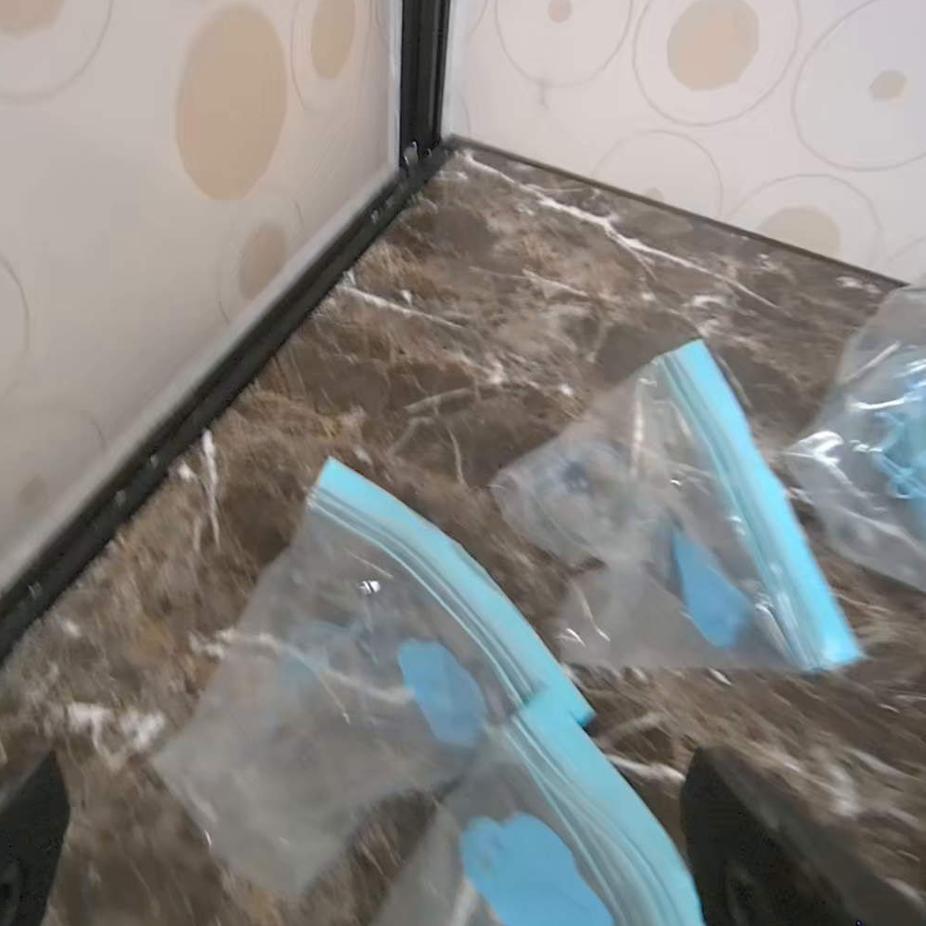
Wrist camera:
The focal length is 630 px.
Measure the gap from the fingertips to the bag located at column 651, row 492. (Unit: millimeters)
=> around 266 millimeters
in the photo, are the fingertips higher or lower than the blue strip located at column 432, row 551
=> lower
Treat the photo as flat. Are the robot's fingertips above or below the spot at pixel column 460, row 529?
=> below
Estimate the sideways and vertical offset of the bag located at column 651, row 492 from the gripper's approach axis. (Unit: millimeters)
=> right: 143 millimeters; down: 81 millimeters
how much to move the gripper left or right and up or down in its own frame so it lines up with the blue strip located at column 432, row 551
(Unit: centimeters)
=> right: 2.6 centimeters; down: 7.2 centimeters
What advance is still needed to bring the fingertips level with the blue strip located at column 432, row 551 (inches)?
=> around 6.0 inches
